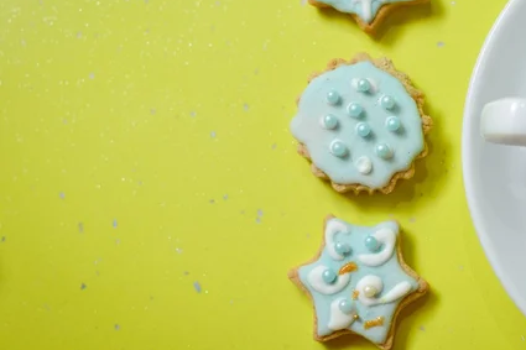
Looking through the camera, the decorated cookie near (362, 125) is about 35 centimetres away.
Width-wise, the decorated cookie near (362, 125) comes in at 4 centimetres.
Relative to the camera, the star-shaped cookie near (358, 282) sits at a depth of 36 centimetres.
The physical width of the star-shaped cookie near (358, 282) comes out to 4 centimetres.
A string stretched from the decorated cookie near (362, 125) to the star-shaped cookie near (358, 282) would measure 5 centimetres.
